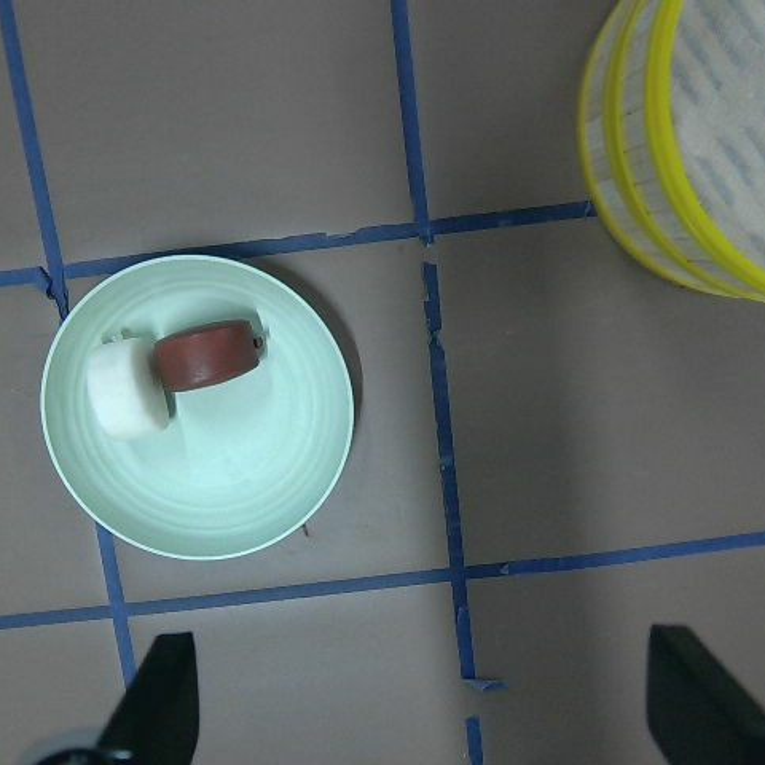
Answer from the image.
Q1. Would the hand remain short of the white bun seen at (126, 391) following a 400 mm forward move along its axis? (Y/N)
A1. N

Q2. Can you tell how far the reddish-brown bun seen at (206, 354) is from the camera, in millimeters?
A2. About 448 mm from the camera.

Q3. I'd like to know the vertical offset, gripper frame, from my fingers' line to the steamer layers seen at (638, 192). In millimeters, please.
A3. Just 135 mm up.

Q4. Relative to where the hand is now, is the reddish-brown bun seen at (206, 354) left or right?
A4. Left, I think.

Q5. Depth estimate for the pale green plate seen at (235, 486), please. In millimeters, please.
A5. 506 mm, roughly.

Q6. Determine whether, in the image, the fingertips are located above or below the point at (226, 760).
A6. In the image, the fingertips are above the point at (226, 760).

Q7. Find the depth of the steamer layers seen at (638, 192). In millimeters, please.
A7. I'd estimate 393 mm.

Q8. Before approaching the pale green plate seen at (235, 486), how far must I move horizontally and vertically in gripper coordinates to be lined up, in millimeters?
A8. Go 98 mm left and 49 mm down.

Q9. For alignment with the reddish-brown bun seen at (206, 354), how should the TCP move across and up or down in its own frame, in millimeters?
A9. Shift 106 mm left and 45 mm up.

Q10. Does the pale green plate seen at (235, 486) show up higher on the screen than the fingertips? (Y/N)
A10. Y.

